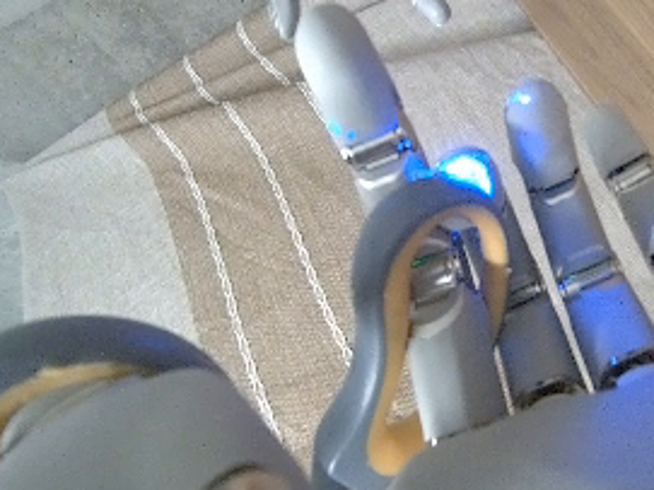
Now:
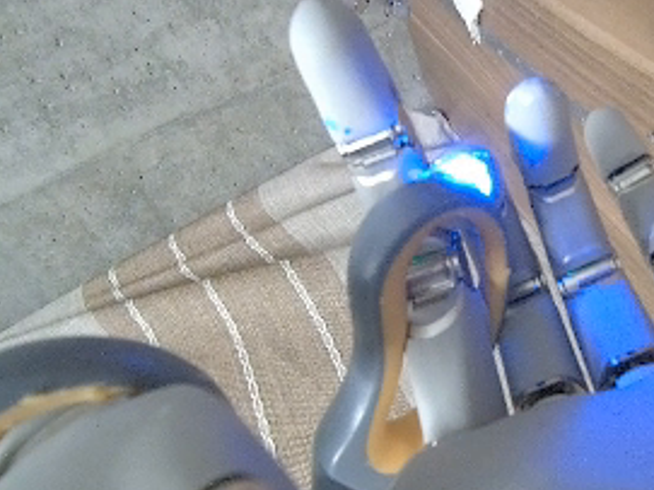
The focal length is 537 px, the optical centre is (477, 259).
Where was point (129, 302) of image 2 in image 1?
[154, 125]
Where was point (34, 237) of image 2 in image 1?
[52, 58]
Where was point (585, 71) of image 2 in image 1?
out of view
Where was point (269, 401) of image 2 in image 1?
[298, 214]
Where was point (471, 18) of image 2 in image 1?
out of view
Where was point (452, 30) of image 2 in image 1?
out of view
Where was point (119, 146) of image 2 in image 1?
out of view
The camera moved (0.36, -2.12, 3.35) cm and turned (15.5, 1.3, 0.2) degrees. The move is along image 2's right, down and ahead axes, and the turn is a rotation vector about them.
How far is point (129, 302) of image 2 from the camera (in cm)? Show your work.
Same point in image 1: (154, 125)
Lens distortion: small, but non-square pixels can throw off triangulation
Depth: about 83.4 cm
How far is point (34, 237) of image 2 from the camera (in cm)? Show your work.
Same point in image 1: (52, 58)
Lens distortion: small, but non-square pixels can throw off triangulation
Depth: about 83.9 cm
